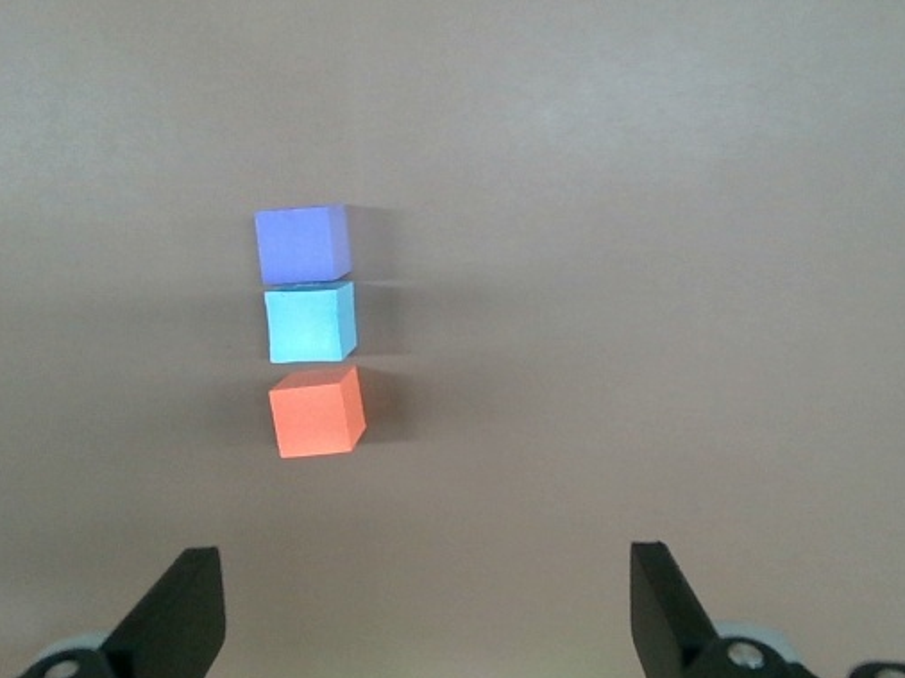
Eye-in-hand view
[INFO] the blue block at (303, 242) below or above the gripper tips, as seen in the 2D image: above
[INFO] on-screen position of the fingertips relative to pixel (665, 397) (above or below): below
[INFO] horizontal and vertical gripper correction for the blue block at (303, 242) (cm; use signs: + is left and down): (+12.2, -6.3)
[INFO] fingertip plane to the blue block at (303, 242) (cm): 40.6
